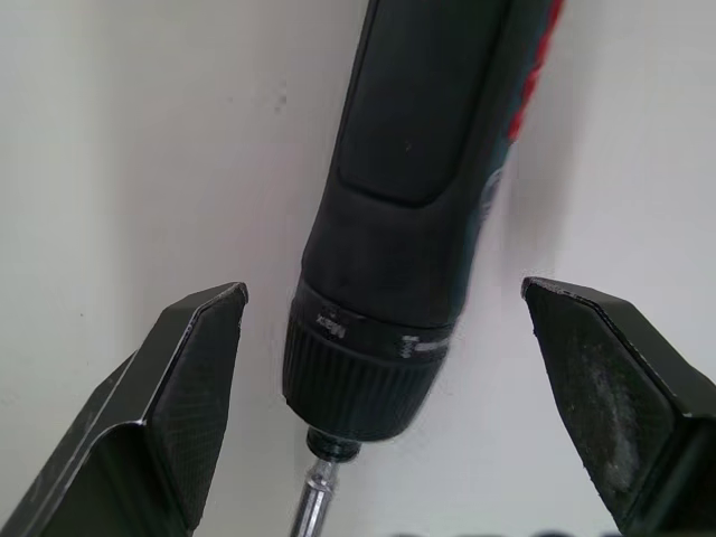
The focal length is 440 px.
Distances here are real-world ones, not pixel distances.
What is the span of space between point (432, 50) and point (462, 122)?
0.01 metres

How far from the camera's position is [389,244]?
0.317 feet

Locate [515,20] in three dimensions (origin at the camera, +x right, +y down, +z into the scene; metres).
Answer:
(0.030, -0.047, 0.084)

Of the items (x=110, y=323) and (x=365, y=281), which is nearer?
(x=365, y=281)

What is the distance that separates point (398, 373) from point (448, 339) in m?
0.01

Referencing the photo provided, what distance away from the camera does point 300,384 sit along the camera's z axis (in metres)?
0.11

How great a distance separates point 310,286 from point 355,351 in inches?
0.75

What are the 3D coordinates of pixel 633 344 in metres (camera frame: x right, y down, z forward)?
(0.042, 0.012, 0.067)

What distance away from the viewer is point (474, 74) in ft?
0.28

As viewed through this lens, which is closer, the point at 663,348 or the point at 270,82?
the point at 663,348

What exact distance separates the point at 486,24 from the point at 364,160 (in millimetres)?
36

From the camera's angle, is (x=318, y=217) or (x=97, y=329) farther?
(x=97, y=329)

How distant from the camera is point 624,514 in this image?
0.222ft

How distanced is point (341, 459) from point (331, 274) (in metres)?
0.05

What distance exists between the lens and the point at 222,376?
0.279ft

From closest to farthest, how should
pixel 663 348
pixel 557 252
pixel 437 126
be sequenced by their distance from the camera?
pixel 663 348
pixel 437 126
pixel 557 252

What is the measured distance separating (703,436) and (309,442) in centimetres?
8.8

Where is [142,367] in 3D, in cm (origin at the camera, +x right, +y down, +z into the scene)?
(-3.3, 1.6, 6.6)

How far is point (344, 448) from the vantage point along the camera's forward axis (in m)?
0.11

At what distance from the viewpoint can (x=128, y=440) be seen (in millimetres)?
58

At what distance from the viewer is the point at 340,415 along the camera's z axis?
10.7 centimetres

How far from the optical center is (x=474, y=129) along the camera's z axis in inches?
3.52

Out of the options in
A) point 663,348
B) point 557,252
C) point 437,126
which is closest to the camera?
point 663,348
